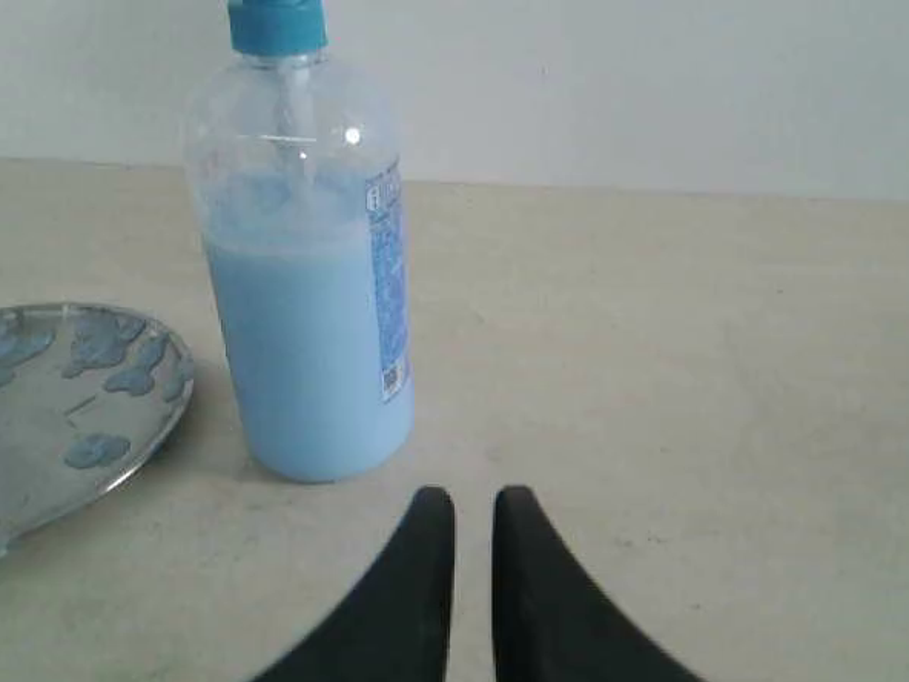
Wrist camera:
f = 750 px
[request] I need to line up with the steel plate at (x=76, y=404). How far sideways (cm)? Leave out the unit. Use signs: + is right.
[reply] -21.5
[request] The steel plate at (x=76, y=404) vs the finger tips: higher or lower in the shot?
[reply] higher
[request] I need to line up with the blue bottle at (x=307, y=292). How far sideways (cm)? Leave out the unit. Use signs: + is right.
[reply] -6.9
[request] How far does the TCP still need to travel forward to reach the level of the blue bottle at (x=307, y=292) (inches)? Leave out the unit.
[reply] 7.5
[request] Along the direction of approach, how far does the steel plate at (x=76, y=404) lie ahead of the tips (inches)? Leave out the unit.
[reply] 10.7
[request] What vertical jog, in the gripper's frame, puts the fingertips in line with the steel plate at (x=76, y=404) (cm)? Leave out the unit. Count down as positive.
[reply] 10.3
